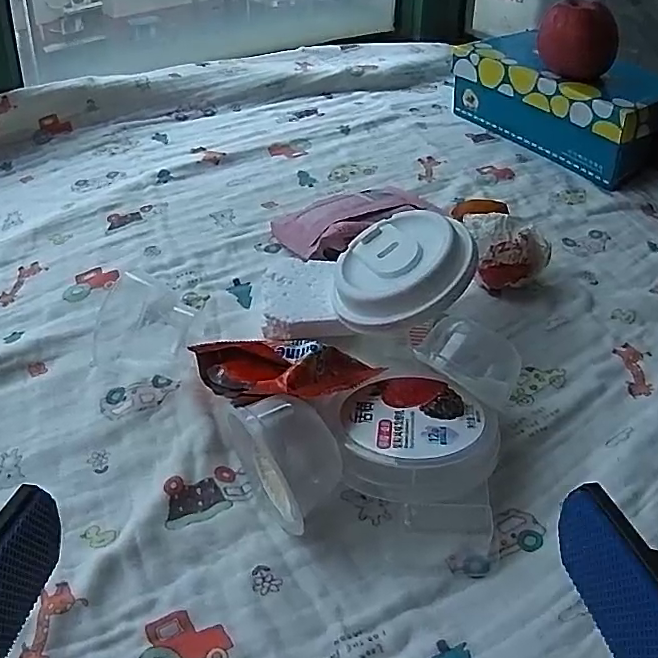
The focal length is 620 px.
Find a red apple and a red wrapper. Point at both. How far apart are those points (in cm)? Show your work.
Red apple: at (578, 38), depth: about 50.5 cm
Red wrapper: at (281, 368), depth: about 30.4 cm
Gap in the image plane: about 40.1 cm
Depth gap = 50.5 - 30.4 = 20.1 cm
Straight-line distance = sqrt(gap in the image plane^2 + depth gap^2) = sqrt(40.1^2 + 20.1^2) = 44.9 cm
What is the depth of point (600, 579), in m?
0.092
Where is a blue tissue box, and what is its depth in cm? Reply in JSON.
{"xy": [561, 108], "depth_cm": 53.5}
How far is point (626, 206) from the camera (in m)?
0.514
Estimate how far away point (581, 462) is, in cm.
31.2
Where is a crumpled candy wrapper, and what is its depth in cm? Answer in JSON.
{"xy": [511, 248], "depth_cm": 39.3}
